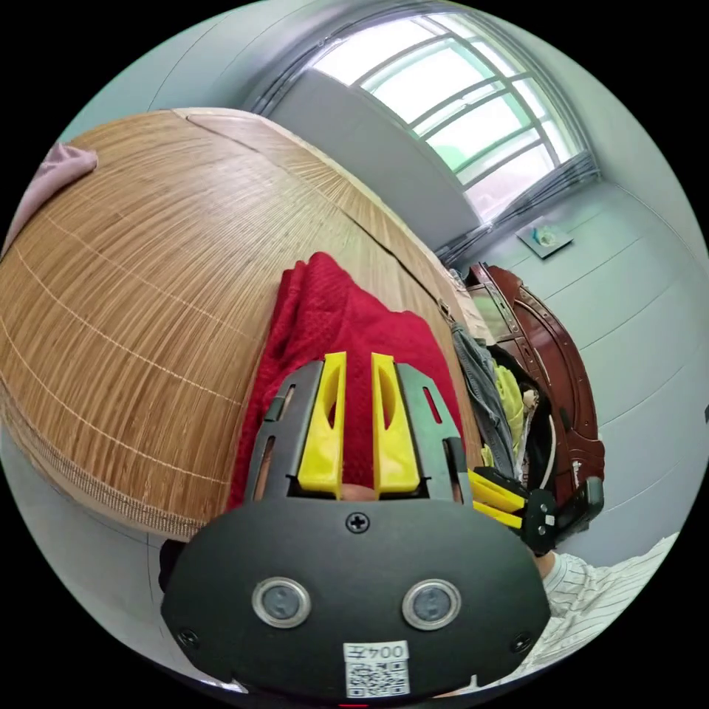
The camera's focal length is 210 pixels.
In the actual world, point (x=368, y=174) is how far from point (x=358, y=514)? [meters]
approx 2.634m
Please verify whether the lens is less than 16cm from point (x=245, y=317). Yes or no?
no
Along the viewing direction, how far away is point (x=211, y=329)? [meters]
Somewhere near 0.189m.
